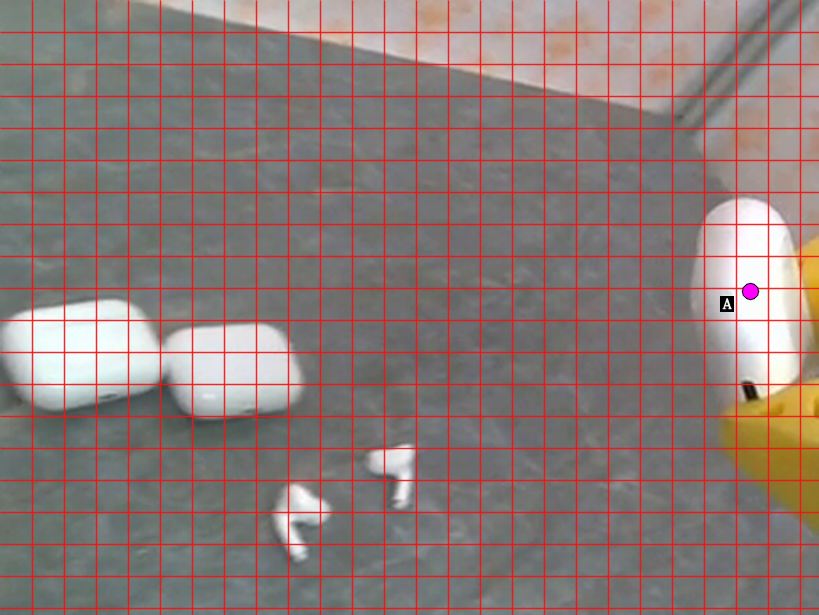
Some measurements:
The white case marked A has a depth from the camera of 21.0 centimetres.
